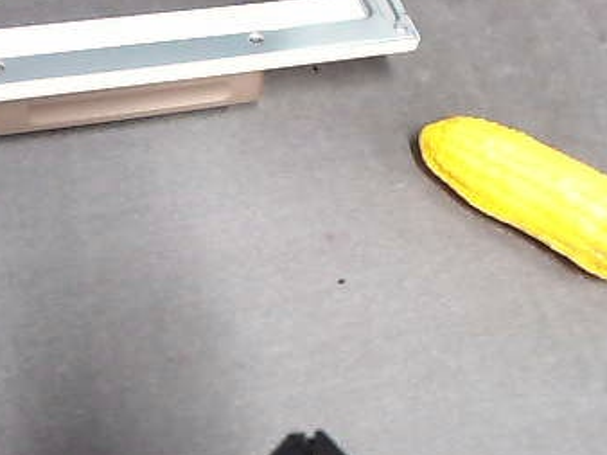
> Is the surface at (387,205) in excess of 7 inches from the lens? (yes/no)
yes
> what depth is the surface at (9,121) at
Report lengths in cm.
The camera is 39.5 centimetres from the surface at (9,121).
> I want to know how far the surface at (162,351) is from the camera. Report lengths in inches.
It's 14.2 inches away.
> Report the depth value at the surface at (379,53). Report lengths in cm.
Around 42.1 centimetres.
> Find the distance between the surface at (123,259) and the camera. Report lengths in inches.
15.1 inches from the camera.
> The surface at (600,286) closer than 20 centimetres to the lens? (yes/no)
no
